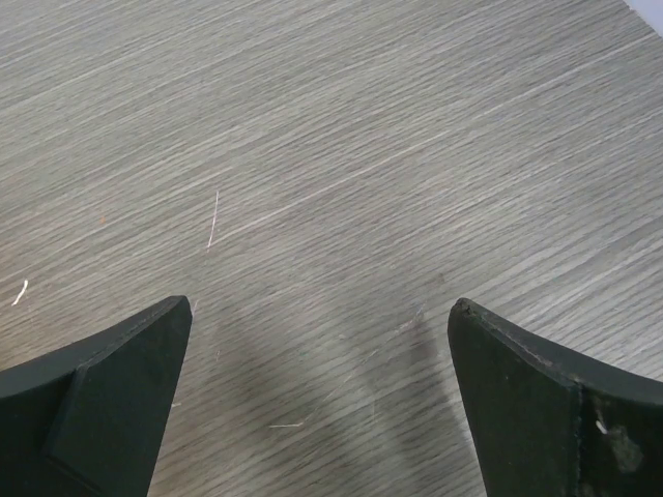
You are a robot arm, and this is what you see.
| estimated depth of the surface at (207,122) | 9 inches |
| the surface at (392,119) z-depth | 9 inches |
| measured depth of the surface at (598,94) | 8 inches |
| lens-to-surface at (510,281) distance | 7 inches |
| depth order the surface at (419,319) vs the surface at (164,400) - farther | the surface at (419,319) |
